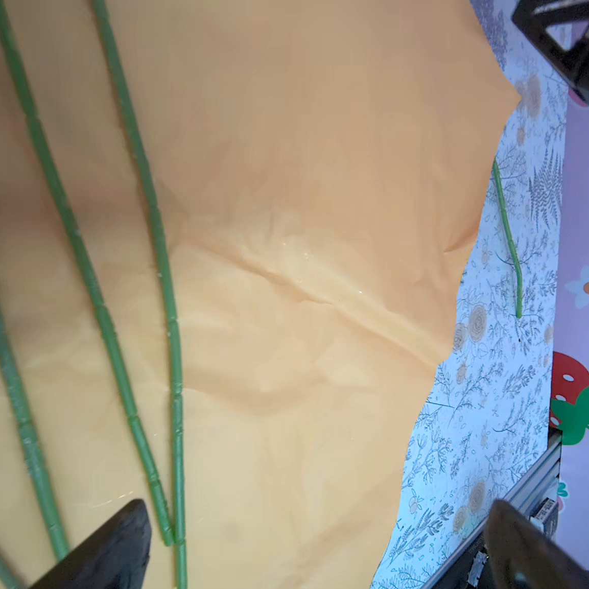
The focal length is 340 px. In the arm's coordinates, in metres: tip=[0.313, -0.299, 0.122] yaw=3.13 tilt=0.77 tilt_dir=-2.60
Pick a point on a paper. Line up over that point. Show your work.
Paper: pixel (322, 118)
Spot straight below the gripper: (184, 410)
Error right in the picture ≈ 0.088 m
Error up in the picture ≈ 0.157 m
Picture right, in the arm's axes = (cos(yaw), sin(yaw)) = (cos(3.13), sin(3.13)) = (-1.000, 0.012)
Picture up, in the arm's axes = (-sin(yaw), cos(yaw)) = (-0.012, -1.000)
Move = error right * picture right + error up * picture up = 0.088 * (-1.000, 0.012) + 0.157 * (-0.012, -1.000) = (-0.090, -0.156) m
New position = tip + move = (0.313, -0.299) + (-0.090, -0.156) = (0.223, -0.455) m
Length of the move = sqrt((-0.090)^2 + (-0.156)^2) = 0.180 m
Lined up before moving (within 0.02 m)? 0.180 >= 0.02, so no
